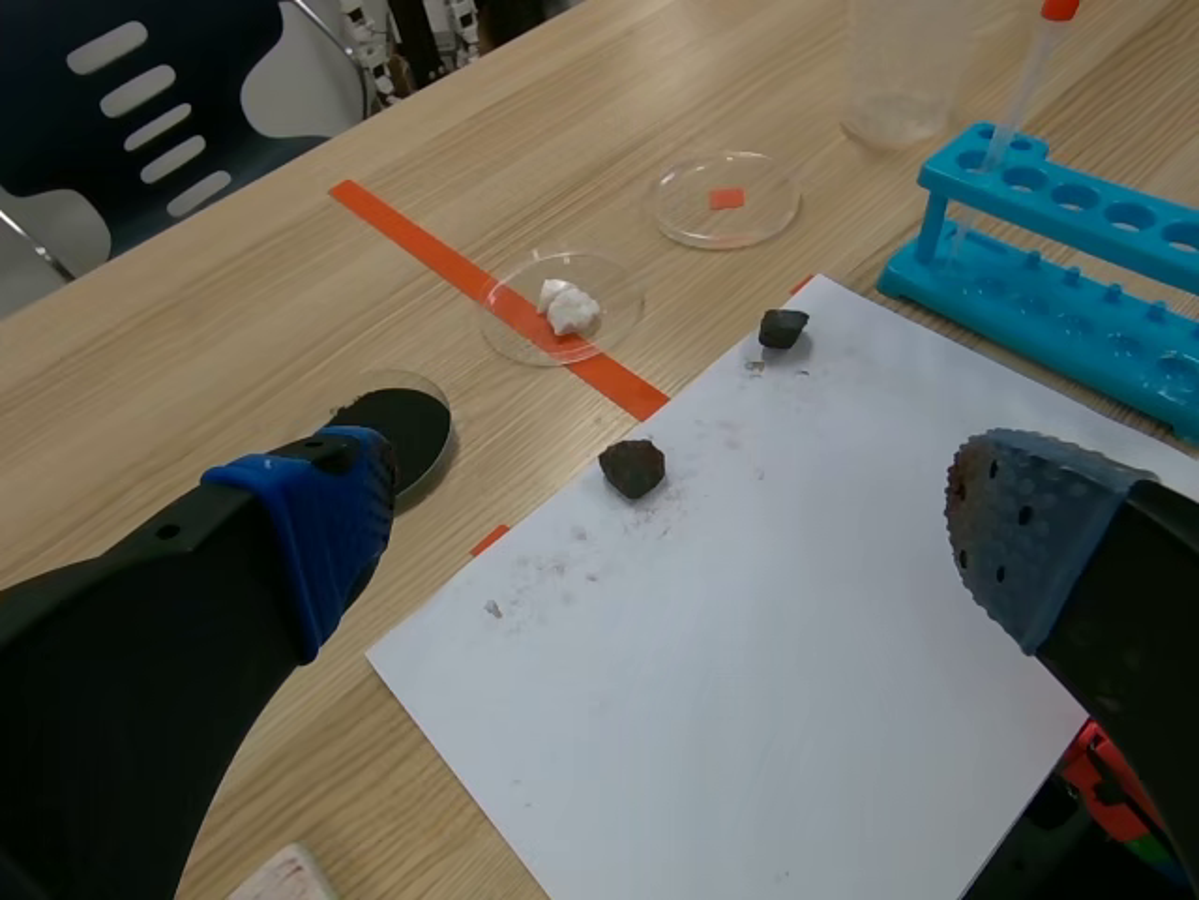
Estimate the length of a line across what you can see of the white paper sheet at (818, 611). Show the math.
Actual size ≈ 21.3 cm
Edge pixels: (656, 414), (1004, 837)
Apparent size = √((1004 − 656)² + (837 − 414)²) = 548 px
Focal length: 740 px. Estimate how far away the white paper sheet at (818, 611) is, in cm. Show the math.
Depth = focal length × actual size / apparent size = 740 × 21.3 / 548 = 28.8 cm
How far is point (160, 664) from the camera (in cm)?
7.2
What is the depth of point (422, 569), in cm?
32.1
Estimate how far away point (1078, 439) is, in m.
0.315
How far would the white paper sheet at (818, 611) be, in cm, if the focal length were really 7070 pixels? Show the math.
Depth = focal length × actual size / apparent size = 7070 × 21.3 / 548 = 274.8 cm
